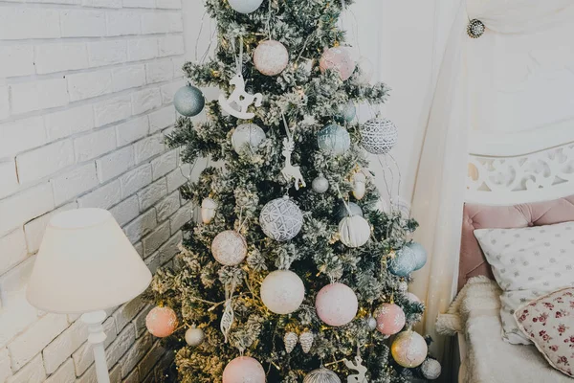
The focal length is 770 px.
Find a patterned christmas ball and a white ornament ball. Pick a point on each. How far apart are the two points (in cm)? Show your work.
Patterned christmas ball: pixel (281, 219), depth ≈ 149.9 cm
White ornament ball: pixel (282, 292), depth ≈ 151.7 cm
Difference in the image plane ≈ 14.3 cm
Depth difference = 151.7 - 149.9 = 1.8 cm
Total distance = sqrt(difference in the image plane^2 + depth difference^2) = sqrt(14.3^2 + 1.8^2) = 14.4 cm
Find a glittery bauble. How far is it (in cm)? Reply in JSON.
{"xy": [336, 304], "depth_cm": 154.8}
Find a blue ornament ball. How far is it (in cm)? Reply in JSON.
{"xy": [334, 140], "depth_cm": 154.4}
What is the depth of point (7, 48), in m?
1.411
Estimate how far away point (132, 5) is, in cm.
181.5
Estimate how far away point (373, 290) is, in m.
1.635
